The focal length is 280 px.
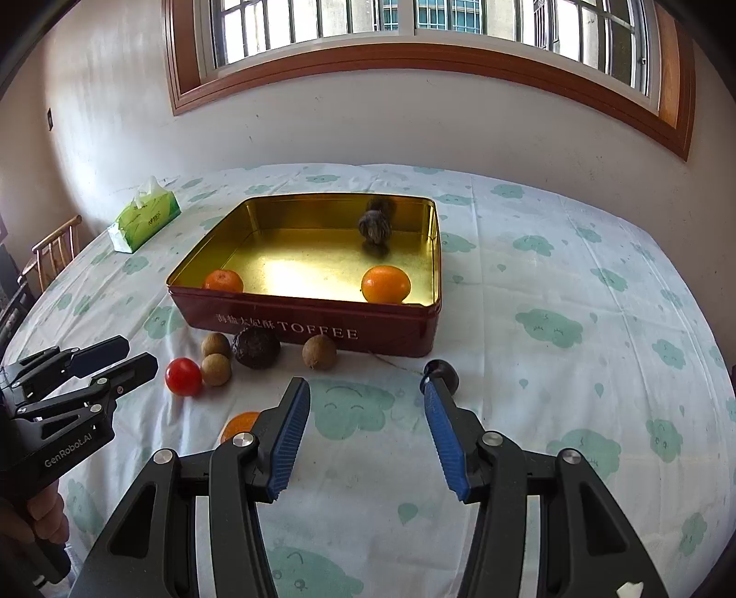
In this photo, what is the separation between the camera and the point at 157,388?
0.189m

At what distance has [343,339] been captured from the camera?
20.5 cm

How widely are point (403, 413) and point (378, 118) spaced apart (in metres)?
0.638

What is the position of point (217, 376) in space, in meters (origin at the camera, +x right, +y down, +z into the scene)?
(-0.109, 0.046, 0.183)

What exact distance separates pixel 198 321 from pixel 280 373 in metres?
0.101

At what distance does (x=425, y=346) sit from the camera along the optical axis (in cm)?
20.0

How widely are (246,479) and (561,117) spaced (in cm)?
74.0

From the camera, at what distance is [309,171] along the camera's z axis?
0.516 m

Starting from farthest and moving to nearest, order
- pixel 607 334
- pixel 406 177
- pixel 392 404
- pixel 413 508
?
pixel 406 177
pixel 607 334
pixel 392 404
pixel 413 508

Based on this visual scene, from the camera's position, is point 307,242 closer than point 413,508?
No

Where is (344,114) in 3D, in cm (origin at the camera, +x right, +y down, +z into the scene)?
(-5.4, -47.7, 56.2)

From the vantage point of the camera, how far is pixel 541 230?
1.119 feet

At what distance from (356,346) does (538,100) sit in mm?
640

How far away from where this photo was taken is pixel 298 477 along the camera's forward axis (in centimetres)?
14.8

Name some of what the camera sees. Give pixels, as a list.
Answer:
- wooden chair (53, 250)
- black fruit (441, 373)

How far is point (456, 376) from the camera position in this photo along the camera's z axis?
17.7 cm

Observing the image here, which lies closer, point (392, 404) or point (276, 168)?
point (392, 404)

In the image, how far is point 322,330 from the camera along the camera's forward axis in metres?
0.203
